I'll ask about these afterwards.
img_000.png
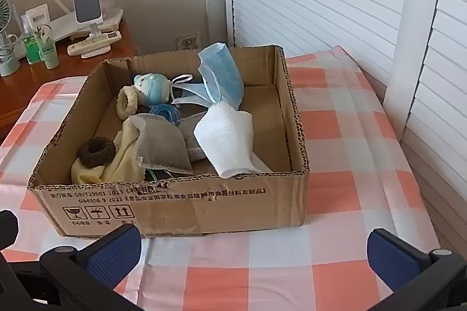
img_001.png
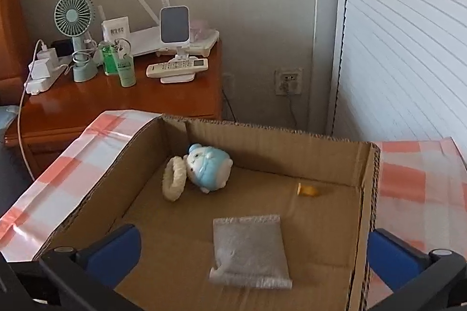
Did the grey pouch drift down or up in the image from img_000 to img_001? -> down
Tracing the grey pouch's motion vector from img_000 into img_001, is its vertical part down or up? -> down
